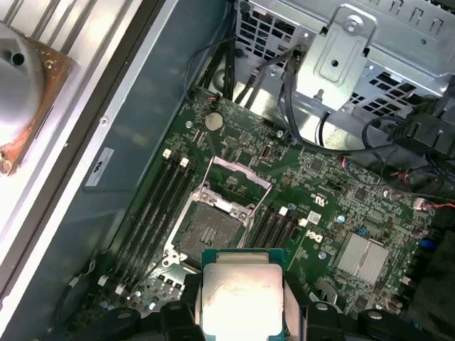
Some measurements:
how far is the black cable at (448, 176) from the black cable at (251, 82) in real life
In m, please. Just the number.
0.216

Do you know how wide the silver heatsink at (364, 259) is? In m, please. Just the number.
0.047

